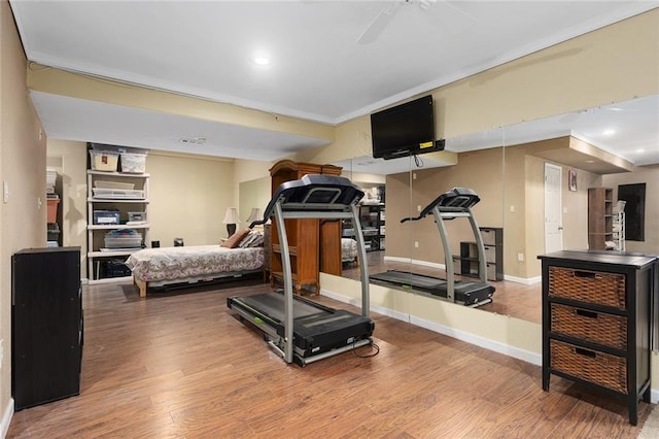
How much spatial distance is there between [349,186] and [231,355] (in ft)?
6.03

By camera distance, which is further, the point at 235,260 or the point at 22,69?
the point at 235,260

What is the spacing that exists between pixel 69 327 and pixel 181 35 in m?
2.34

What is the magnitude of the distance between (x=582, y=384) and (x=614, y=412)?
0.20 metres

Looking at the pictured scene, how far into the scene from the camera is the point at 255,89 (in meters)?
3.78

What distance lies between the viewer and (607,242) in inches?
104

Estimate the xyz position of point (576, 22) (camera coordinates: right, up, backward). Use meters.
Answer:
(1.85, 1.48, -2.50)

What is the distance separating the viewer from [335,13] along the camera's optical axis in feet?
7.92

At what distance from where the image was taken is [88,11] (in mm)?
2393

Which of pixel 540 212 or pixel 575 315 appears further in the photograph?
pixel 540 212

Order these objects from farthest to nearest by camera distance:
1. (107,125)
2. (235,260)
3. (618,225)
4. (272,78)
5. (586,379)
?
1. (235,260)
2. (107,125)
3. (272,78)
4. (618,225)
5. (586,379)

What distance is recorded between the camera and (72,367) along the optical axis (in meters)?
2.30

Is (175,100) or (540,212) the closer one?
(540,212)

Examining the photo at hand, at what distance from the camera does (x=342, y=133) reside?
493cm

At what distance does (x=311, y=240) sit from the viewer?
16.8 feet

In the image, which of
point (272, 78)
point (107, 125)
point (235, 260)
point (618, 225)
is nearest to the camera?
point (618, 225)

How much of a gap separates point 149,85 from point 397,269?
11.5ft

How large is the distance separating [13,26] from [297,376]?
130 inches

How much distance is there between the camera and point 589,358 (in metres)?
2.15

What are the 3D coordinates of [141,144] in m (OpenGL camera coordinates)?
(-3.01, 1.20, -5.33)

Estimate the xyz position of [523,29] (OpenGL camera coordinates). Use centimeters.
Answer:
(152, 149, -260)

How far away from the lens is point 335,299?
4949mm

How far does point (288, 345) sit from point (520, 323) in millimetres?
1986
